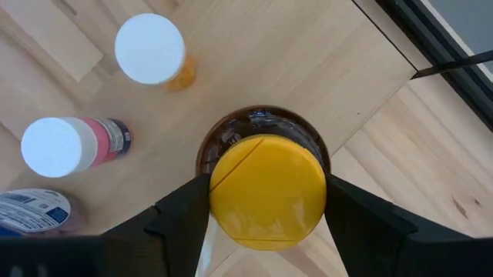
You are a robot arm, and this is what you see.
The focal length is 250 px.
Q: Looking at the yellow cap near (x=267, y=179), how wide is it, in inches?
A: 1.7
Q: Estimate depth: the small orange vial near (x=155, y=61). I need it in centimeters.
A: 16.0
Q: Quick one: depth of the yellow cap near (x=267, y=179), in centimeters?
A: 9.4
